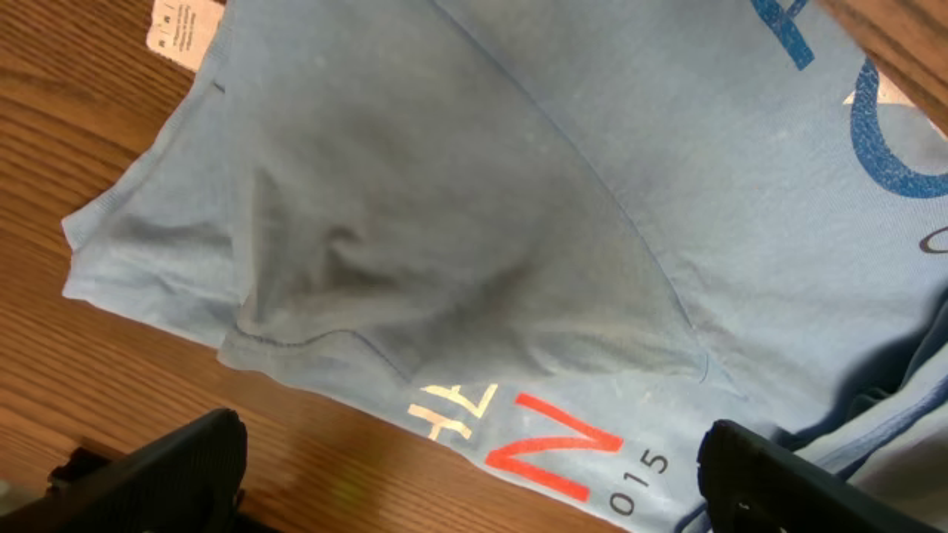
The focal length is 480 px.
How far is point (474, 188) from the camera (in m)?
0.177
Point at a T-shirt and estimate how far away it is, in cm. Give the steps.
Position in the image: (584, 206)
Edge pixels: (209, 56), (898, 339)
Size in the image = √((898 − 209)² + (339 − 56)²) = 745 px
True size ≈ 28.3 cm
Depth = focal length × true size / size in the image = 480 × 28.3 / 745 = 18.2 cm
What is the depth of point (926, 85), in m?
0.154
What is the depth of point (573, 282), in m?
0.189
